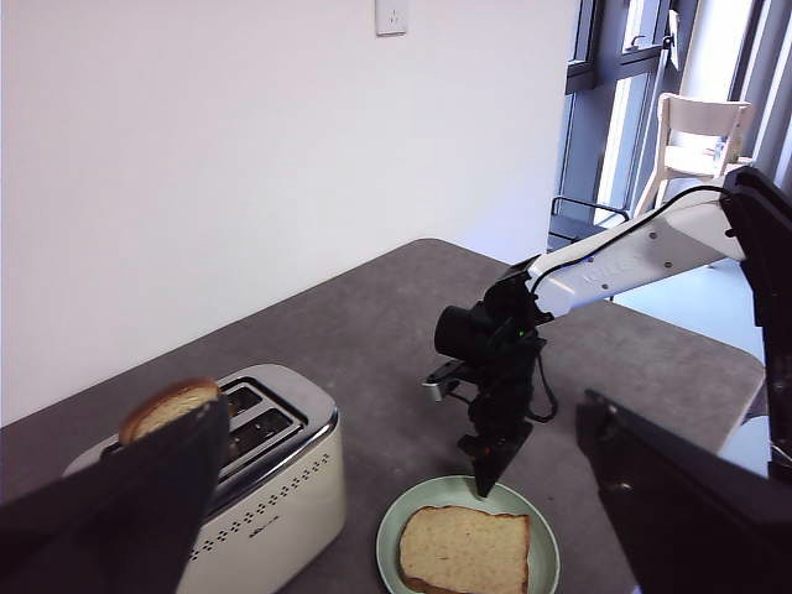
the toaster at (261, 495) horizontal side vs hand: left
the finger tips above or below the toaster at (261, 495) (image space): above
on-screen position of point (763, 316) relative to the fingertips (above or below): above
